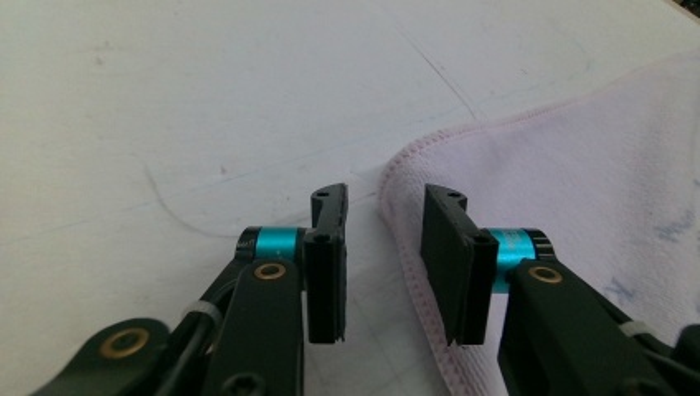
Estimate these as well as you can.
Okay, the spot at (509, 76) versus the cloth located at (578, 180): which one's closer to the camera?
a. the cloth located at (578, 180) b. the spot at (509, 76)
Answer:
a
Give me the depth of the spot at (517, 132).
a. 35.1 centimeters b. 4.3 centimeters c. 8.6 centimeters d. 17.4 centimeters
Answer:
d
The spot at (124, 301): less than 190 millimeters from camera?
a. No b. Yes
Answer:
b
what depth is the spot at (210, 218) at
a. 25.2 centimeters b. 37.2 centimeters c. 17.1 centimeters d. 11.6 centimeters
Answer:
d
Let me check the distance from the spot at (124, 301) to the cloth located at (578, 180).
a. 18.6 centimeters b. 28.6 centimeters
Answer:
a
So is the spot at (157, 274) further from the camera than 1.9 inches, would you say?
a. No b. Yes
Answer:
b
